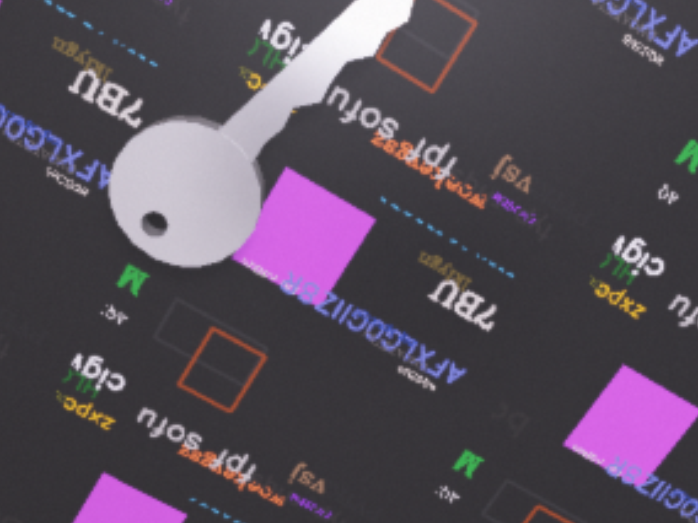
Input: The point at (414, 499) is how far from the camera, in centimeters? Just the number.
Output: 18.1
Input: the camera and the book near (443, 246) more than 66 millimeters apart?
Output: yes
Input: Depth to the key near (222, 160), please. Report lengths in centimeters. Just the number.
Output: 15.9
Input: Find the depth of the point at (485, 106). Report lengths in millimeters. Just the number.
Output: 157
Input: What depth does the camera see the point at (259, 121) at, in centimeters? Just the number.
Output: 15.7
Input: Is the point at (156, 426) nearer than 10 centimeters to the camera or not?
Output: no
